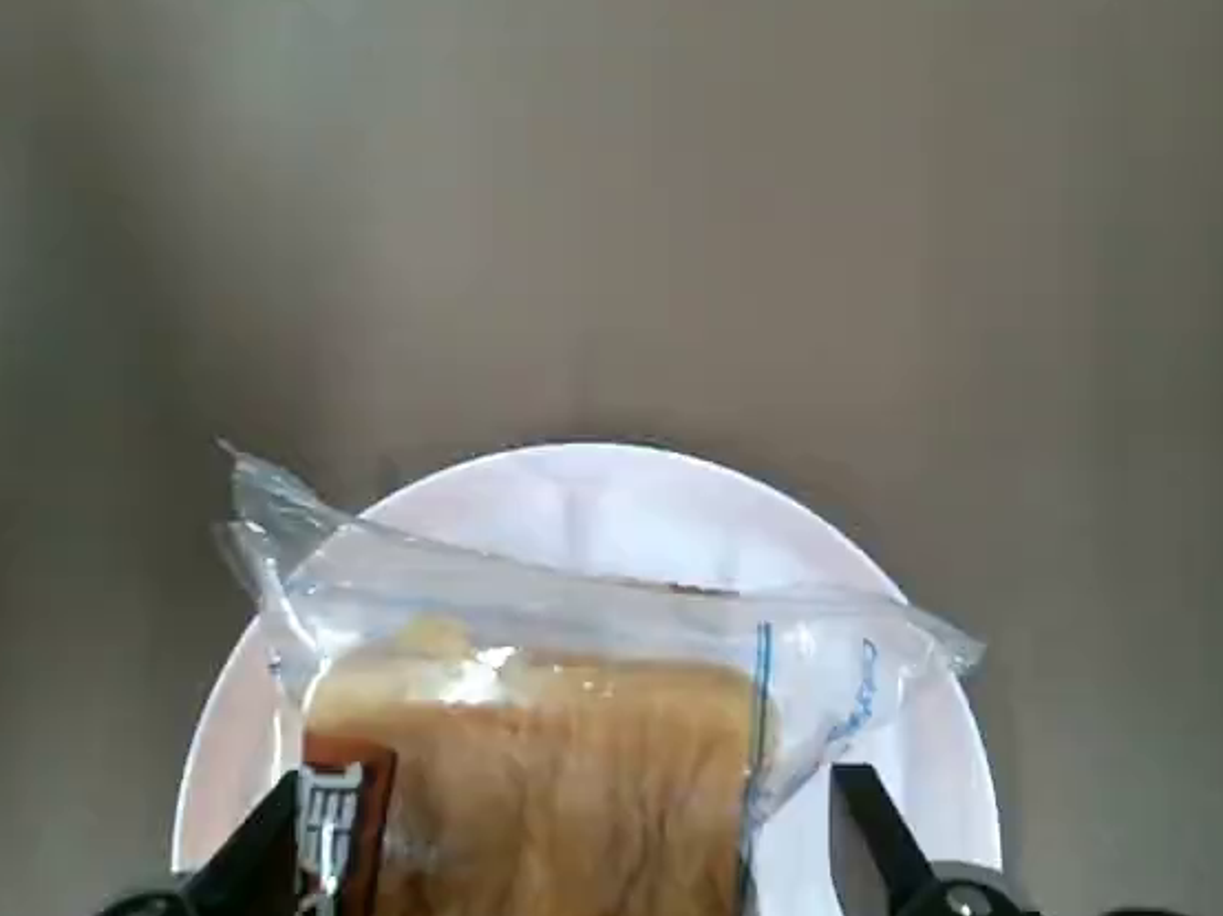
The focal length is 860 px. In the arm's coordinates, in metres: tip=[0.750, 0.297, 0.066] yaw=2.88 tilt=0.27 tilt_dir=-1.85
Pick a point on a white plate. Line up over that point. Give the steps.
White plate: pixel (612, 515)
Going straight down, the gripper lands at: (589, 773)
Error right in the picture ≈ 0.003 m
Error up in the picture ≈ 0.051 m
Picture right, in the arm's axes = (cos(yaw), sin(yaw)) = (cos(2.88), sin(2.88)) = (-0.966, 0.259)
Picture up, in the arm's axes = (-sin(yaw), cos(yaw)) = (-0.259, -0.966)
Move = error right × picture right + error up × picture up = 0.003 × (-0.966, 0.259) + 0.051 × (-0.259, -0.966) = (-0.016, -0.048) m
New position = tip + move = (0.750, 0.297) + (-0.016, -0.048) = (0.734, 0.249) m
Distance to move = √((-0.016)² + (-0.048)²) = 0.051 m
Lined up before moving (within 0.02 m)? 0.051 ≥ 0.02, so no
